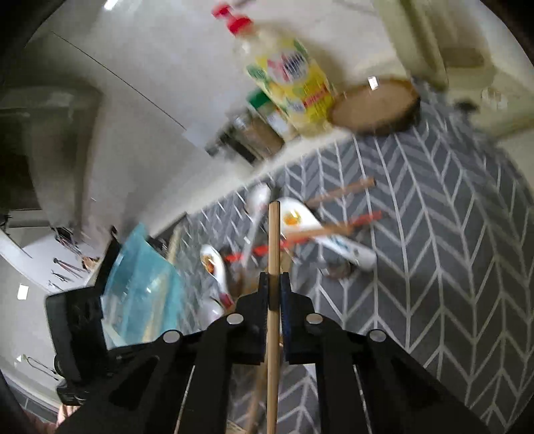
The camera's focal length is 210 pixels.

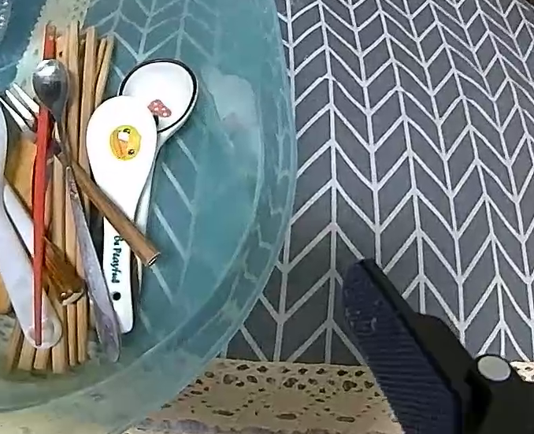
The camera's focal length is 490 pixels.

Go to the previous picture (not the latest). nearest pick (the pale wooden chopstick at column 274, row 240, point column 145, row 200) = pale wooden chopstick at column 274, row 240
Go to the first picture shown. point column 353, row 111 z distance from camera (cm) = 24.7
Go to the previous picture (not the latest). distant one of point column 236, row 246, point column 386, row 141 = point column 236, row 246
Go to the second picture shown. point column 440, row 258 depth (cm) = 28.5
